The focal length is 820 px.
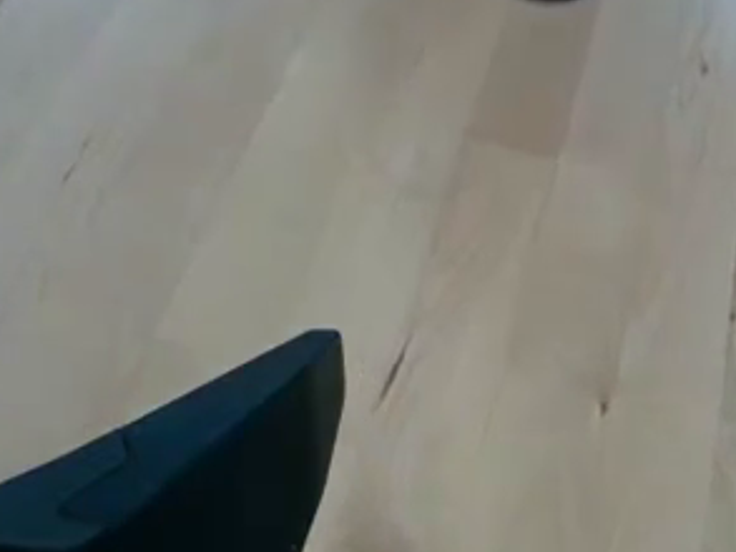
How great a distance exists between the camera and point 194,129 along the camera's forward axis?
39.5cm

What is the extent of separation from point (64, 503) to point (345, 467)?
0.27 metres

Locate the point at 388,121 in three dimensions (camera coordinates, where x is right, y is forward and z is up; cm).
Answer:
(1.1, 39.6, 7.5)

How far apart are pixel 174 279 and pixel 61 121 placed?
9.9 cm

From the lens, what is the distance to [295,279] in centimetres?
36.2

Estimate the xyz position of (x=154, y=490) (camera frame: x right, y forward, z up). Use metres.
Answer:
(-0.016, 0.071, -0.017)

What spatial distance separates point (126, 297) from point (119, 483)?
29.9cm

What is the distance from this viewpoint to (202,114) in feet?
1.31

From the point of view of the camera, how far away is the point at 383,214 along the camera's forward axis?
0.37 metres

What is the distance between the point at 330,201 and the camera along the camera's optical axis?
0.38 meters

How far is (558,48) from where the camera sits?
0.41 m

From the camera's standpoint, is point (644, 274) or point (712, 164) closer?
point (644, 274)

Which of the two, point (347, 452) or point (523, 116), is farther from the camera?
point (523, 116)

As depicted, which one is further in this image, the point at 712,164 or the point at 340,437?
the point at 712,164

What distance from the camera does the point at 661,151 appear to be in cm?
38.5

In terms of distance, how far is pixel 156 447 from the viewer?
0.08 meters

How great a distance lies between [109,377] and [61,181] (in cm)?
9.5

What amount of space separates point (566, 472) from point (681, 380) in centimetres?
6.6

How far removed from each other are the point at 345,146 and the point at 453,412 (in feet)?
0.45

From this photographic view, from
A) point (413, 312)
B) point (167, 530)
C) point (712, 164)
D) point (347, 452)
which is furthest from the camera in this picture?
point (712, 164)

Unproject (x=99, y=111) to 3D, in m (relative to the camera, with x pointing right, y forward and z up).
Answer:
(-0.121, 0.400, 0.077)

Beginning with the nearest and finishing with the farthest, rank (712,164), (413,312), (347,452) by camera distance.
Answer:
1. (347,452)
2. (413,312)
3. (712,164)

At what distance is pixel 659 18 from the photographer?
423 millimetres
